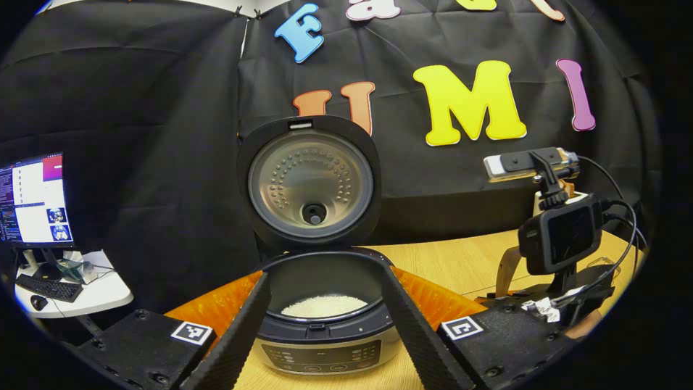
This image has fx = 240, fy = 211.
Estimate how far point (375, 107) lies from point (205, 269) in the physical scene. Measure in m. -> 0.967
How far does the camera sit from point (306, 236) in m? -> 0.372
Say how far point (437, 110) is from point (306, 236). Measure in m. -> 0.568
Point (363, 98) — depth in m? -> 0.724
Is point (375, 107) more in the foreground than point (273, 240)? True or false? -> False.
